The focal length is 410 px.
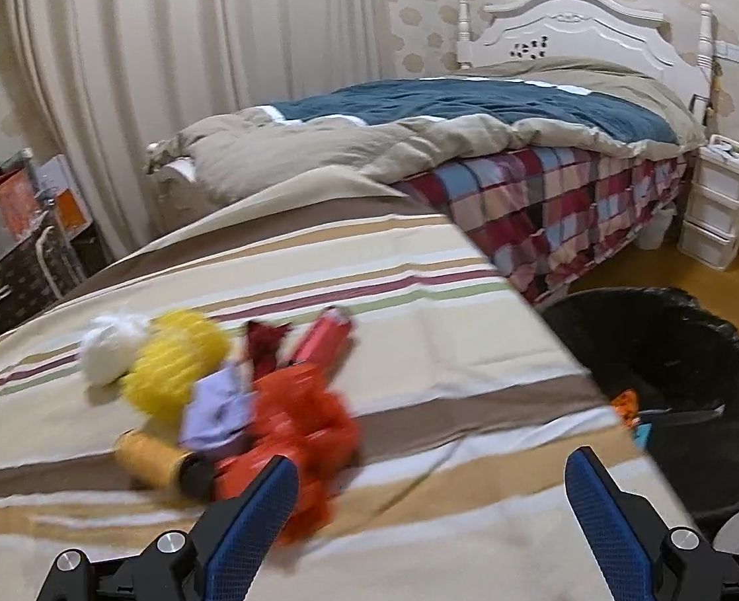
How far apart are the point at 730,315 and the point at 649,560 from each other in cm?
162.6

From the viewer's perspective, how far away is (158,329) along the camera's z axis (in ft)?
0.711

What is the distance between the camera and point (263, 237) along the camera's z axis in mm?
403

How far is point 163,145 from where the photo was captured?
121.5cm

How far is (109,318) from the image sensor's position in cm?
25.2

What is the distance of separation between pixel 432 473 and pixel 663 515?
0.356ft

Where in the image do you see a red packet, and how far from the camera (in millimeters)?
[326,337], 233 millimeters

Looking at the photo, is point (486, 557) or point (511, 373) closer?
point (486, 557)

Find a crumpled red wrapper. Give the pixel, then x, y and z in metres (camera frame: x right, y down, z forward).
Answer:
(303, 424), at (-0.029, 0.051, 0.165)

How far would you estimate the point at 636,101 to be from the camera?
1.198 meters

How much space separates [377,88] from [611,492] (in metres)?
1.878

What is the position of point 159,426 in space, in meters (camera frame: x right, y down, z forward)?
(-0.130, 0.071, 0.215)

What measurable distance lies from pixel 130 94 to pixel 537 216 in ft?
5.965

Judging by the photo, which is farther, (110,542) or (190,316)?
(190,316)

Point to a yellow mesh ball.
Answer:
[178,363]

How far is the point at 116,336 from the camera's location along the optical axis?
247 millimetres

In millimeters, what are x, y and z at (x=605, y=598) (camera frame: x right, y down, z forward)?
(85, 110, 101)

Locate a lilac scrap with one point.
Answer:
(221,414)

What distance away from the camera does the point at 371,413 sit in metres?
0.200

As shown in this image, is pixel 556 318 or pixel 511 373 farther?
pixel 556 318

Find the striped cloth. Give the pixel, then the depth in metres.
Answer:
(426, 317), 0.258 metres

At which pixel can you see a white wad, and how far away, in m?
(108, 347), 0.241 m

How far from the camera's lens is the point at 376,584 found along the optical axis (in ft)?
0.420
